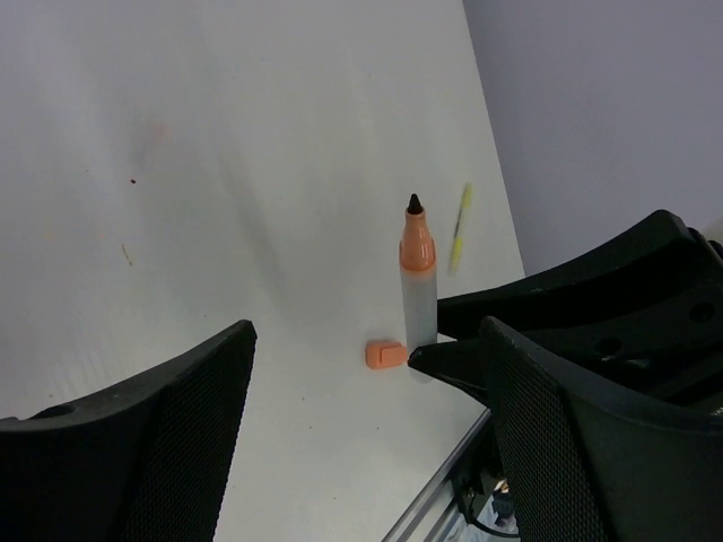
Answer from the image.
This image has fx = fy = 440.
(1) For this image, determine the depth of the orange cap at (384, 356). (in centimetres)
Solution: 40.3cm.
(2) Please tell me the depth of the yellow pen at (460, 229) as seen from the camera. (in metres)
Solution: 0.567m.
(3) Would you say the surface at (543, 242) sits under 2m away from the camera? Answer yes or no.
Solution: Yes.
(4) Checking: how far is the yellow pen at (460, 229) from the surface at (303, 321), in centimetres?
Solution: 28.8cm.
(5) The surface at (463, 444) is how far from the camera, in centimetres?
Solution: 51.8cm.
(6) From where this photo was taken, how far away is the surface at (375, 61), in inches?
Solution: 18.5in.
